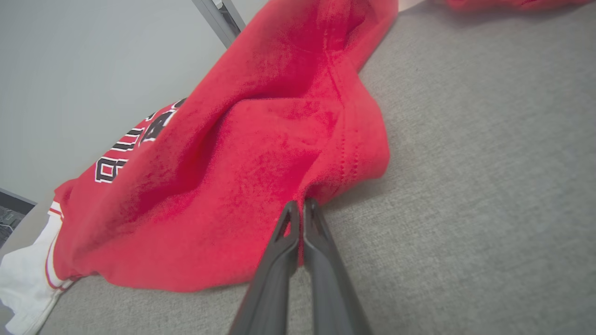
depth from camera for the spot at (485, 208)
Answer:
8.7 centimetres
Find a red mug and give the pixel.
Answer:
I can't tell, because I don't see any red mug.
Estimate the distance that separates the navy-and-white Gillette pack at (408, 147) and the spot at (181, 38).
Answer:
I can't tell, because I don't see any navy-and-white Gillette pack.
The spot at (531, 107) — depth?
Answer:
9.7 centimetres
Find any garment and give the pixel.
Answer:
(260, 177)
